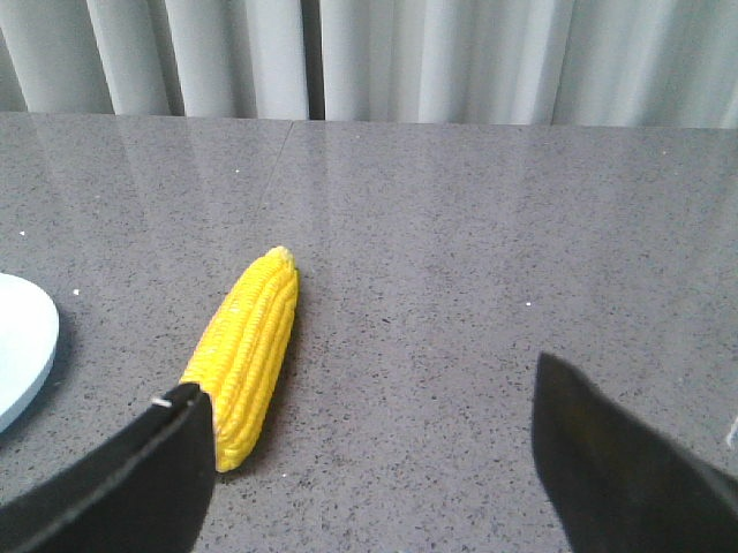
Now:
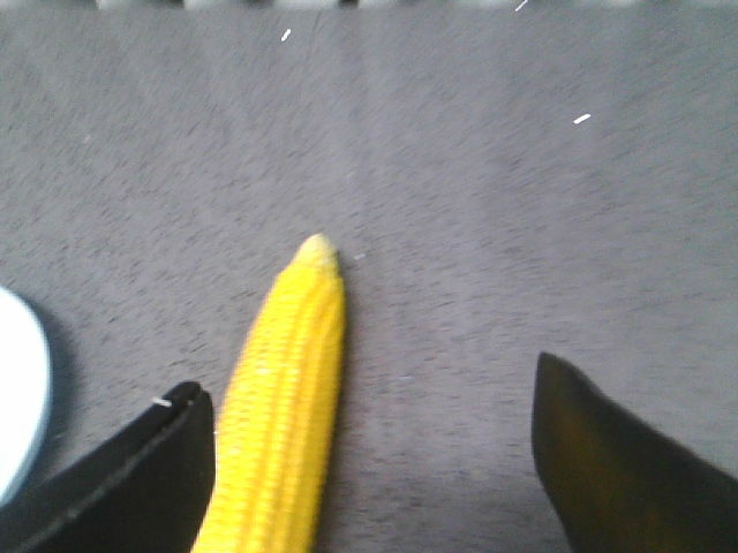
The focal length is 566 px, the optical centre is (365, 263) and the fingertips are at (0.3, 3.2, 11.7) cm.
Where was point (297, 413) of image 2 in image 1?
[258, 335]
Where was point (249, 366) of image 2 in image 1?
[224, 309]
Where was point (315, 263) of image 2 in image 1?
[279, 257]
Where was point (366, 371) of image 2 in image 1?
[313, 339]
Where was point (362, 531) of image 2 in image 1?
[302, 435]
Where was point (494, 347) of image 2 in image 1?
[413, 324]
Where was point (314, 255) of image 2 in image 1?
[278, 254]
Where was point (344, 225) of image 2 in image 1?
[302, 251]
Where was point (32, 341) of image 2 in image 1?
[48, 316]
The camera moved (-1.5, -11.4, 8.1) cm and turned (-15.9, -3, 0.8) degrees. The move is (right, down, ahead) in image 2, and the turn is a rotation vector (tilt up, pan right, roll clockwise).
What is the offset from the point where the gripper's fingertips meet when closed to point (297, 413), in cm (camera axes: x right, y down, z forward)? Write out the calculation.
Same point in image 1: (258, 335)
Lens distortion: small
Corrected for the turn = (258, 335) rotated by (15.9, 3, -0.8) degrees = (288, 178)
Parallax in y = 178 - 413 = -235 px
Pixels from centre = 178 - 263 = -85 px
Depth = (focal length · move down - pixels from centre · move ahead) / parallax = (566 · (-11.4) - (-85) · 8.1) / (-235) = (-6452.4 - (-688.5)) / (-235) = -5763.9 / (-235) = 24.5 cm
Right of the camera = (x - centre x) · depth / focal length = (297 - 365) · 24.5 / 566 = -2.9 cm
Down from the camera = (y - centre y) · depth / focal length = (413 - 263) · 24.5 / 566 = 6.5 cm
From the fingertips = (right, down, depth) - fingertips = (-2.9, 6.5, 24.5) - (0.3, 3.2, 11.7) = (-3.2, 3.3, 12.8) cm
Is that point where the fingertips would close? no
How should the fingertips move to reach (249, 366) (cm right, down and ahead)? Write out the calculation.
Same point in image 1: (224, 309)
Lens distortion: small
Corrected for the turn = (224, 309) rotated by (15.9, 3, -0.8) degrees = (253, 153)
Parallax in y = 153 - 366 = -213 px
Pixels from centre = 153 - 263 = -110 px
Depth = (focal length · move down - pixels from centre · move ahead) / parallax = (566 · (-11.4) - (-110) · 8.1) / (-213) = (-6452.4 - (-891)) / (-213) = -5561.4 / (-213) = 26.1 cm
Right of the camera = (x - centre x) · depth / focal length = (249 - 365) · 26.1 / 566 = -5.3 cm
Down from the camera = (y - centre y) · depth / focal length = (366 - 263) · 26.1 / 566 = 4.7 cm
From the fingertips = (right, down, depth) - fingertips = (-5.3, 4.7, 26.1) - (0.3, 3.2, 11.7) = (-5.6, 1.5, 14.4) cm
Is that point where the fingertips would close? no
